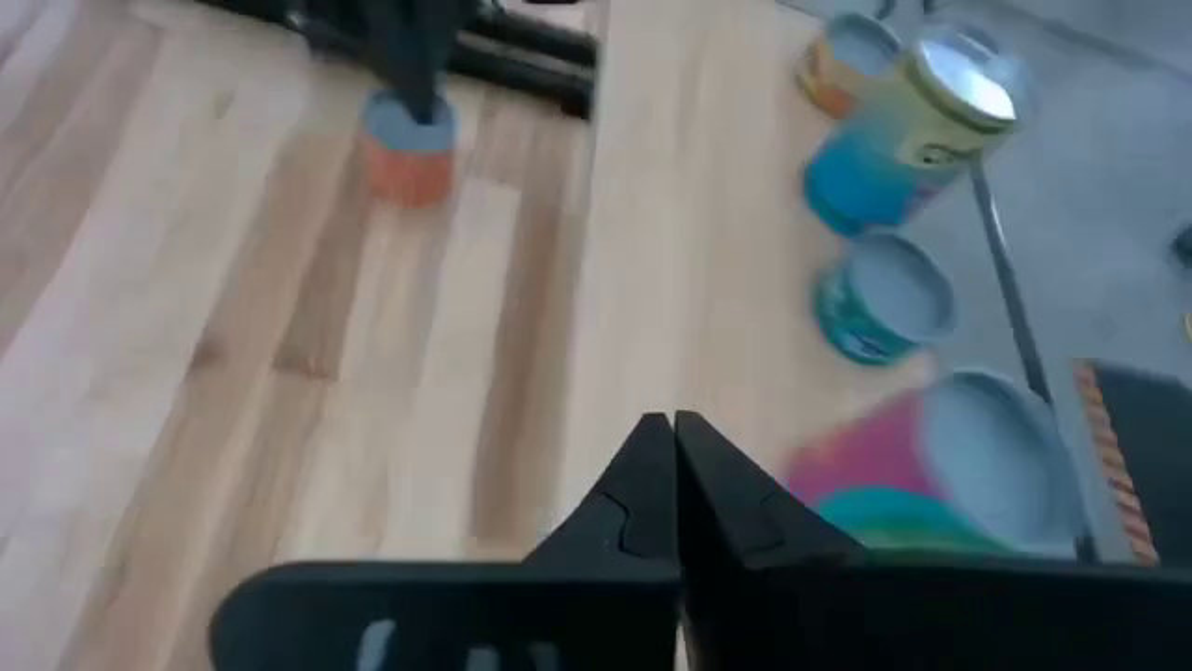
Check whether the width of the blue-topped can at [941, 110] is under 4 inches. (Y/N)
Y.

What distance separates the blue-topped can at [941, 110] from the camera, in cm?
27.1 centimeters.

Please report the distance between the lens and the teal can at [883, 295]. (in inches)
11.6 inches.

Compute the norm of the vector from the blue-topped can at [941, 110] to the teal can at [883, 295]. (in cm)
8.6 centimeters.

